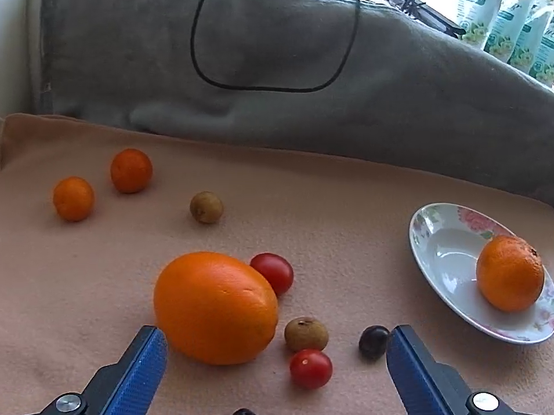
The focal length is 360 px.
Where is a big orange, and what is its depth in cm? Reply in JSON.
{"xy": [214, 306], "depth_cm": 18.1}
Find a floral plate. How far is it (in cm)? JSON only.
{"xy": [449, 236], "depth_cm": 33.8}
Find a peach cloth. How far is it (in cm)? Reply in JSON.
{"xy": [17, 301], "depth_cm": 19.8}
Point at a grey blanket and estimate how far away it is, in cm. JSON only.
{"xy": [420, 100], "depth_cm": 35.4}
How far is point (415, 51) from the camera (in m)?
0.32
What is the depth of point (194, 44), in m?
0.31
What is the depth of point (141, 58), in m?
0.33
